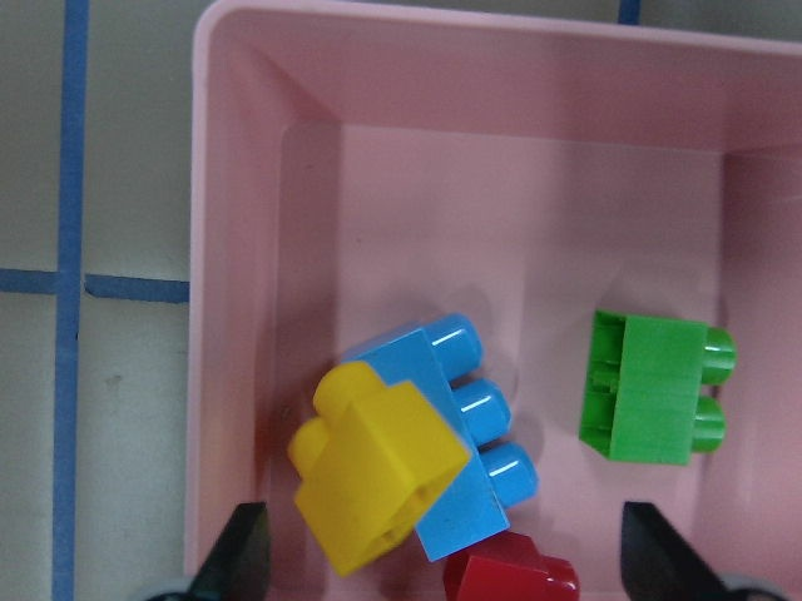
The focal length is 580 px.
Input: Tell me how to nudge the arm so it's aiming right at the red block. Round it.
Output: 0.04 metres right and 0.07 metres down, then it's aligned.
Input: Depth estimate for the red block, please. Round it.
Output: Roughly 0.25 metres.
